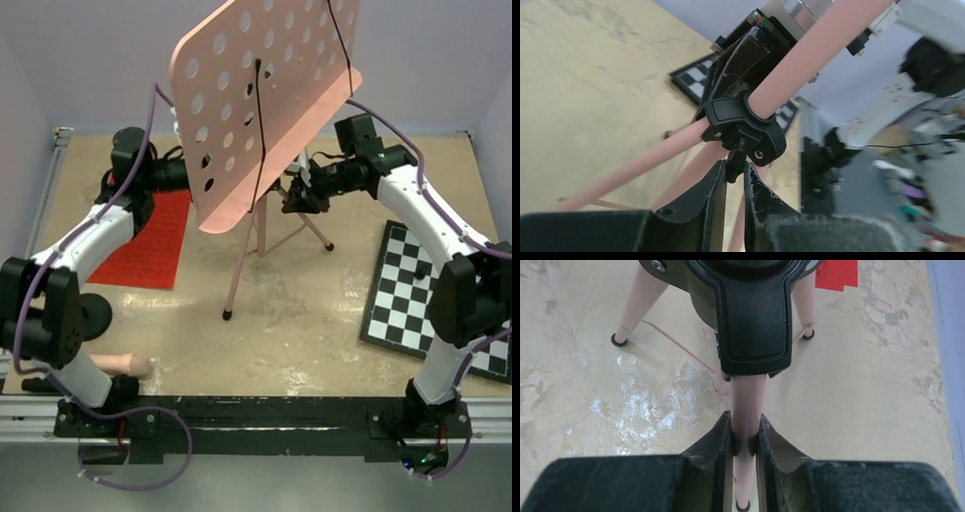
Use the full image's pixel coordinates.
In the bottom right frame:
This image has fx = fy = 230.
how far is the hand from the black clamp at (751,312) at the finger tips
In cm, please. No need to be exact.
Roughly 9 centimetres.

